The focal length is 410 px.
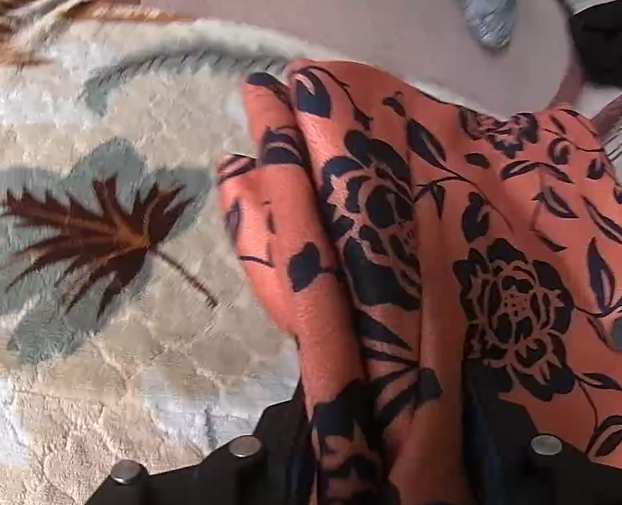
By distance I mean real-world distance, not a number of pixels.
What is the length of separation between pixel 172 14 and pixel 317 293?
327mm

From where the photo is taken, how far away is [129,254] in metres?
0.17

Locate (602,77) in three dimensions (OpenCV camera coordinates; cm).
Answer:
(55.8, -36.3, 59.7)

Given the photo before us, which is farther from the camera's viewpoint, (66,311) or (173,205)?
(173,205)

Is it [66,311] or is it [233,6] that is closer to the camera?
[66,311]

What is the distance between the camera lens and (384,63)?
448 millimetres

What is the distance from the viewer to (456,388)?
0.09 meters

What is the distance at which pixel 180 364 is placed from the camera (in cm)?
15.1

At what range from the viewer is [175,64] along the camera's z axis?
0.863 ft

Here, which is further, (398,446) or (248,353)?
(248,353)

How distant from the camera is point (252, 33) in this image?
34.7cm

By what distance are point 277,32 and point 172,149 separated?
22.7 cm

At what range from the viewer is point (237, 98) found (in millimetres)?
275

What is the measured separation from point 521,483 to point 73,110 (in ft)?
0.85

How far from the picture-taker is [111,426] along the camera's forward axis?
4.83 inches

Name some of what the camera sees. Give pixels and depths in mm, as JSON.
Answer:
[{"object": "leaf-print blanket", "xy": [63, 221], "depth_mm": 162}]

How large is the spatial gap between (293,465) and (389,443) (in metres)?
0.02

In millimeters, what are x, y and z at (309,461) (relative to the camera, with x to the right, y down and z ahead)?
(-2, 46, 81)
